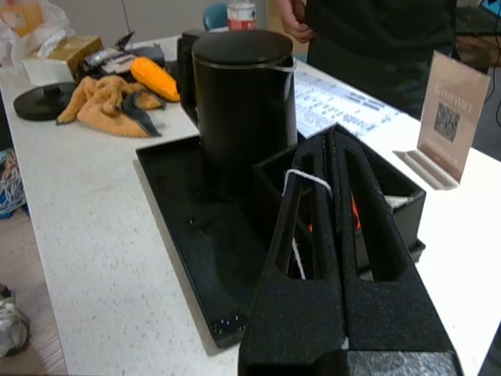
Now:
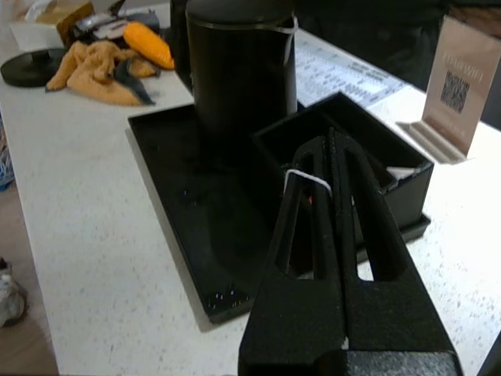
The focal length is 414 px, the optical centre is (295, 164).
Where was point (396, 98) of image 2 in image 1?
[391, 127]
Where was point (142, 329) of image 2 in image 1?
[151, 354]
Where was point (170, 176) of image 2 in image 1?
[177, 206]
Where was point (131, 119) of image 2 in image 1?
[138, 151]
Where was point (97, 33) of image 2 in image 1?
[106, 68]
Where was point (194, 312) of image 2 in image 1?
[201, 336]
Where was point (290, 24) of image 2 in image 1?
[289, 63]
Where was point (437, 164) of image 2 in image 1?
[430, 192]
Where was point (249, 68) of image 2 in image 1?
[251, 104]
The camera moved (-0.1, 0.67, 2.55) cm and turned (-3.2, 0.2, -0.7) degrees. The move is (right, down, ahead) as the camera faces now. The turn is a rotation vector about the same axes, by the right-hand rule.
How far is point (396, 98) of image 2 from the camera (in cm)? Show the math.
In image 1: (391, 127)
Lens distortion: small
Corrected for the turn = (391, 127) rotated by (3.2, -0.2, 0.7) degrees = (391, 105)
Shift in y = 105 − 98 = 7 px, too small to triangulate
Depth ≈ 67.3 cm
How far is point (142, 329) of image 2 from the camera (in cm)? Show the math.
In image 1: (151, 354)
Lens distortion: small
Corrected for the turn = (151, 354) rotated by (3.2, -0.2, 0.7) degrees = (151, 325)
Shift in x = 151 − 142 = 9 px, too small to triangulate
Depth ≈ 34.8 cm
